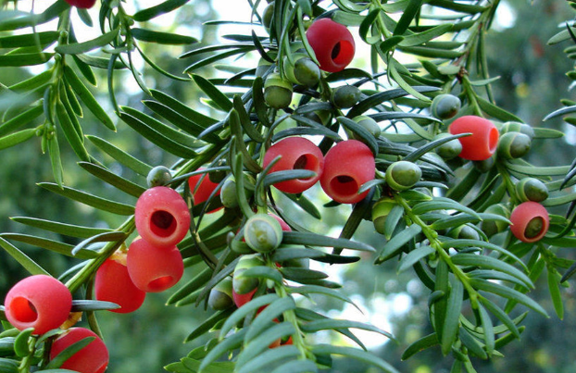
Do you know how wide the dark green leaf at (89, 199) is in centimeters? roughly 0.2 cm
What's the physical length of the dark green leaf at (89, 199) in centimeters? roughly 1.9 cm
Compute the depth of the green seed cone at (263, 232) in camera coordinates. (in centimeters) roughly 13.5 cm
Measure the width of the pink-red berry at (162, 217) from the image. (in centimeters) roughly 1.1 cm
In the real world, how wide is the red berry at (347, 170) in centimeters? roughly 0.9 cm
